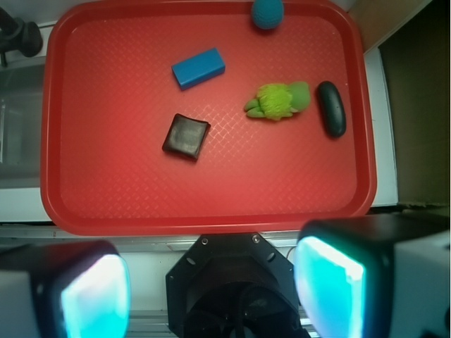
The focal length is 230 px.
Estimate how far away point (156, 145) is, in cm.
28.9
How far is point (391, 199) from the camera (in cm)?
30.3
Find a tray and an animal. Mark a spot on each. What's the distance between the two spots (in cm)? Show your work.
Tray: at (127, 204), depth ≈ 28.3 cm
Animal: at (278, 102), depth ≈ 26.7 cm
Offset in the image plane ≈ 21.8 cm
Depth offset = 28.3 - 26.7 = 1.6 cm
Distance = sqrt(offset in the image plane^2 + depth offset^2) = sqrt(21.8^2 + 1.6^2) = 21.9 cm
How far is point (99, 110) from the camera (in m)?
0.29
